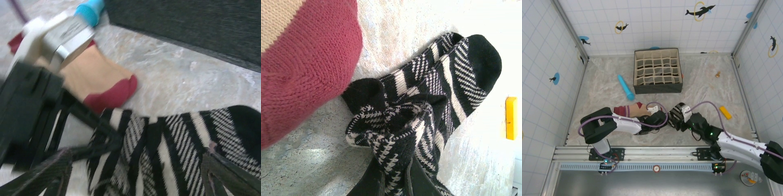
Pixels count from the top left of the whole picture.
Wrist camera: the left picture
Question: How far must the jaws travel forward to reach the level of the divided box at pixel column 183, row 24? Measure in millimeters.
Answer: 201 millimeters.

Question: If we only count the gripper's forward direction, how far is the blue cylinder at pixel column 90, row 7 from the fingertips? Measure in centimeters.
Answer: 30.2 centimeters.

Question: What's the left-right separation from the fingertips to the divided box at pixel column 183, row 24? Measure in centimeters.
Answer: Right: 7.5 centimeters.

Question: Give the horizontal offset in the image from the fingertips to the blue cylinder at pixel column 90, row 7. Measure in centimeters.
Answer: Left: 9.1 centimeters.

